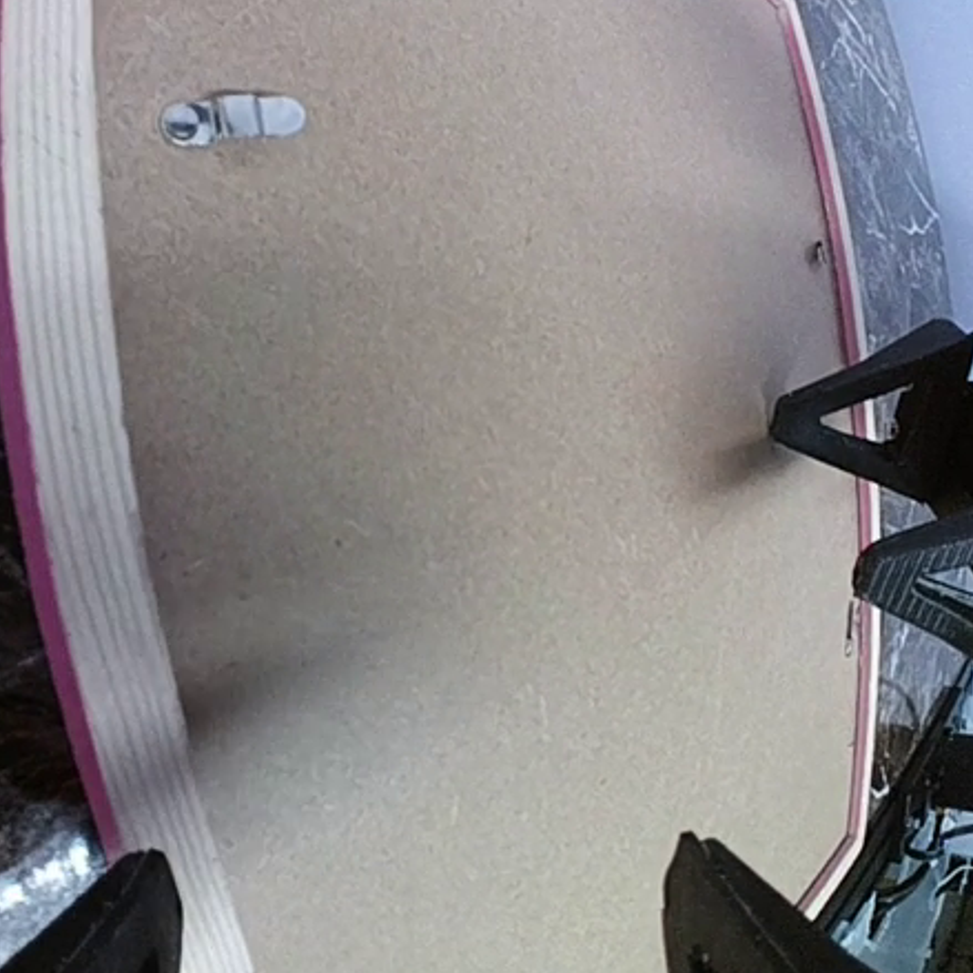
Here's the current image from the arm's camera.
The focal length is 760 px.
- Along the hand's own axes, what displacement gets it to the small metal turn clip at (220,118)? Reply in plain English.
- Measured from the fingertips in the gripper frame, the small metal turn clip at (220,118) lies 3.4 cm left, 9.7 cm up and 6.8 cm forward.
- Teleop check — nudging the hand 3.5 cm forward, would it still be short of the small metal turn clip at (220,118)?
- yes
